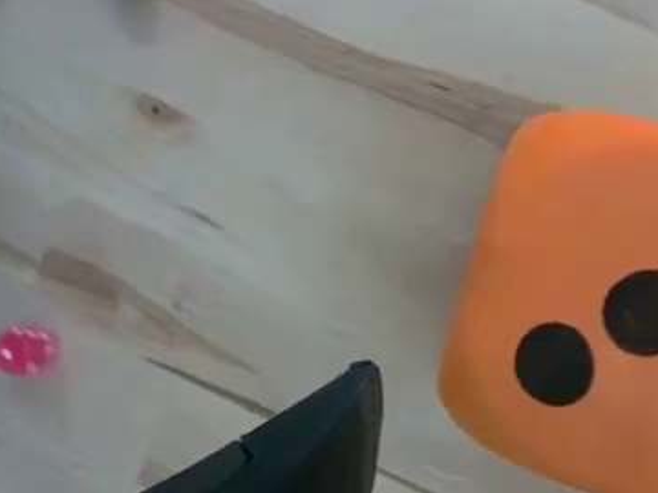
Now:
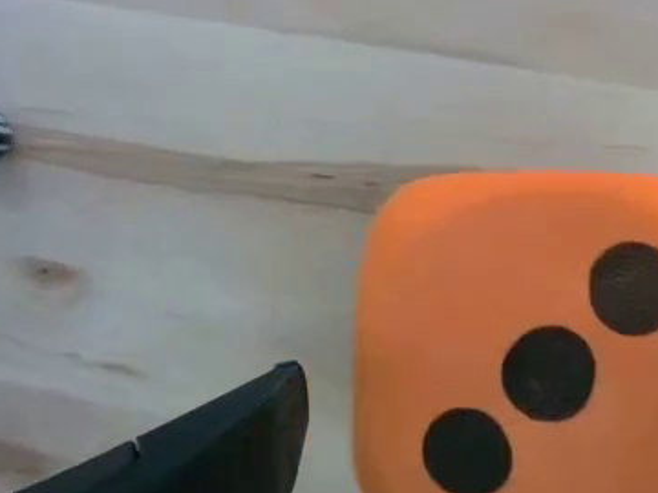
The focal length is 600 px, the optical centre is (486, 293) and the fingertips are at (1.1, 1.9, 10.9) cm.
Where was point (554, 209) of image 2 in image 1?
out of view
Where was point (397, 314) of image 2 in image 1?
[530, 224]
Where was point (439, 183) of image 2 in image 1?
[585, 119]
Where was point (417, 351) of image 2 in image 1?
[540, 261]
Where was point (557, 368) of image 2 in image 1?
[655, 310]
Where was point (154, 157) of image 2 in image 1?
[283, 27]
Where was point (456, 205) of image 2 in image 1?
[604, 139]
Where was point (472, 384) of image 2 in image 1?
[576, 305]
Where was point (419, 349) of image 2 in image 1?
[542, 260]
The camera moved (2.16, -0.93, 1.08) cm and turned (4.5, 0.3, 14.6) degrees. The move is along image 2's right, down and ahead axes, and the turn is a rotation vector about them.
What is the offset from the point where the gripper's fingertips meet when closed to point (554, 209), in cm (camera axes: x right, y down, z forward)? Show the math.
Same point in image 1: out of view, so can't triangulate
Depth: about 10.9 cm
Right of the camera = (x - centre x) * depth / focal length = (554 - 486) * 10.9 / 600 = 1.2 cm
Down from the camera = (y - centre y) * depth / focal length = (209 - 293) * 10.9 / 600 = -1.5 cm
From the fingertips = (right, down, depth) - fingertips = (1.2, -1.5, 10.9) - (1.1, 1.9, 10.9) = (0.1, -3.4, 0.0) cm
Is that point where the fingertips would close? no
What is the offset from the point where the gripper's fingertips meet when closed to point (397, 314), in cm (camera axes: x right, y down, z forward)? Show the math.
Same point in image 1: (530, 224)
Lens distortion: small
With the camera's turn undone = (530, 224) rotated by (-4.5, -0.3, -14.6) degrees = (514, 263)
Parallax in x = 514 - 397 = 117 px
Pixels from centre = 514 - 486 = 28 px
Depth = (focal length * move right - pixels from centre * move ahead) / parallax = (600 * 2.16 - 28 * 1.08) / 117 = (1296 - 30.24) / 117 = 1265.76 / 117 = 10.8 cm
Right of the camera = (x - centre x) * depth / focal length = (397 - 486) * 10.8 / 600 = -1.6 cm
Down from the camera = (y - centre y) * depth / focal length = (314 - 293) * 10.8 / 600 = 0.4 cm
From the fingertips = (right, down, depth) - fingertips = (-1.6, 0.4, 10.8) - (1.1, 1.9, 10.9) = (-2.7, -1.5, -0.1) cm
Is that point where the fingertips would close? maybe
